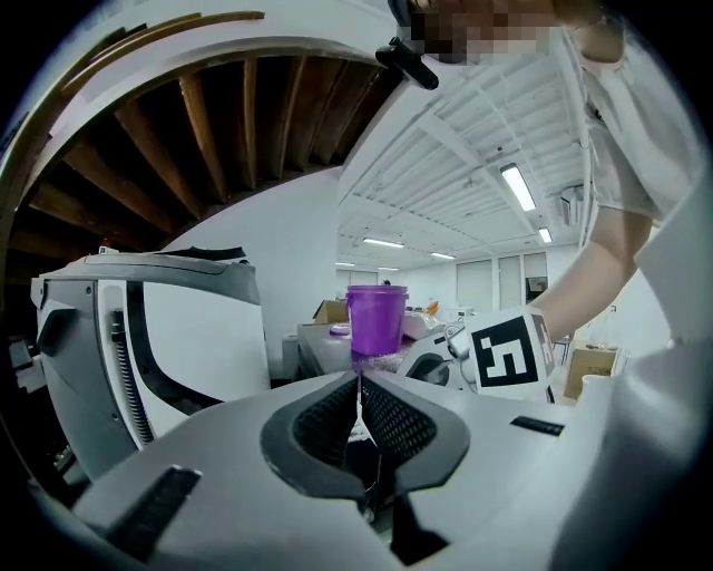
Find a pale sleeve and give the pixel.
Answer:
(618, 134)

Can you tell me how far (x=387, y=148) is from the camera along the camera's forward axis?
4.300 ft

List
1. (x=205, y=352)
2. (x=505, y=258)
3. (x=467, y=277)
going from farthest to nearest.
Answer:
1. (x=467, y=277)
2. (x=505, y=258)
3. (x=205, y=352)

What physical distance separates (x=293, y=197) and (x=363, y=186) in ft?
4.134

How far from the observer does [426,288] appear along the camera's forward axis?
19.486 feet

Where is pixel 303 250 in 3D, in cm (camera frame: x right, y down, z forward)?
(-54.3, -38.4, 166.0)

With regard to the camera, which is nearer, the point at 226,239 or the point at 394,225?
the point at 226,239

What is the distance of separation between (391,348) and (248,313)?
35.8 centimetres

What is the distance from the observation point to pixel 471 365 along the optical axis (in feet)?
0.447

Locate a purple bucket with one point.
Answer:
(377,319)

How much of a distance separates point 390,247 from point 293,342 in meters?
3.930

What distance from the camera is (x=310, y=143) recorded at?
3.677 feet

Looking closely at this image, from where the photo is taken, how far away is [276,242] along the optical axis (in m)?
1.501

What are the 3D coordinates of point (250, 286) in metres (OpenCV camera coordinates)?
(-0.282, -0.004, 0.402)

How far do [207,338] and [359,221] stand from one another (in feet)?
11.642

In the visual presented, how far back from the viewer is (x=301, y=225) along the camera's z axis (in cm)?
162.0

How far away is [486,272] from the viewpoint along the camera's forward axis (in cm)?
459.3

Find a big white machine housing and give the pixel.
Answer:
[184, 346]

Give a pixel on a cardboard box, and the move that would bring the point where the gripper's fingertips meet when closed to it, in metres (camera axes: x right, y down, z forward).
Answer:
[331,310], offset (-0.197, 0.122, 1.146)

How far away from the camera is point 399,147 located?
5.030 ft

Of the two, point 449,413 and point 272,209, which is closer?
point 449,413
